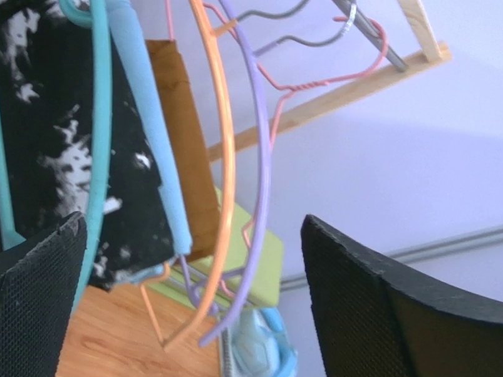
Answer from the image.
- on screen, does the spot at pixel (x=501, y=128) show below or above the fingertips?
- Above.
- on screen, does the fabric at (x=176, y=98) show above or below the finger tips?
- Above.
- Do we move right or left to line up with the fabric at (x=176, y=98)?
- Left.
